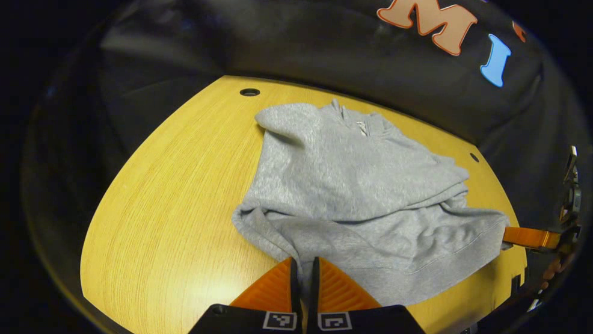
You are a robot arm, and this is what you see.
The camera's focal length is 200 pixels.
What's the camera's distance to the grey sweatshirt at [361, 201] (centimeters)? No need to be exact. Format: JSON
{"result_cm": 23}

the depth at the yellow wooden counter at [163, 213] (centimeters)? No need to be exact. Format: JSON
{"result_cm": 20}

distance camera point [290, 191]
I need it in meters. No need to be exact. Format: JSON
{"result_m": 0.24}

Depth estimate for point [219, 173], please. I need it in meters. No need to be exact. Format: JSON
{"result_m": 0.26}

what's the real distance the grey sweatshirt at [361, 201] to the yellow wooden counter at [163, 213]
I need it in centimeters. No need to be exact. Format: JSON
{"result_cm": 26}

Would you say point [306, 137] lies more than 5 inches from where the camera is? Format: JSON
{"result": true}

